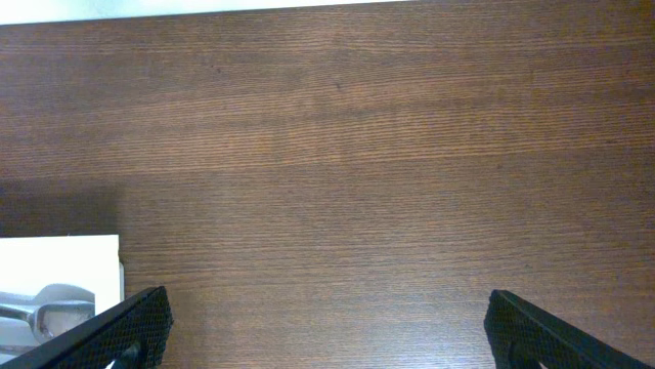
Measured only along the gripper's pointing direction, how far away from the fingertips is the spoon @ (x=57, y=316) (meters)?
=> 0.135
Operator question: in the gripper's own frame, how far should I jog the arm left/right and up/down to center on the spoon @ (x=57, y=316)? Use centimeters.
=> left by 22.9; down by 14.9
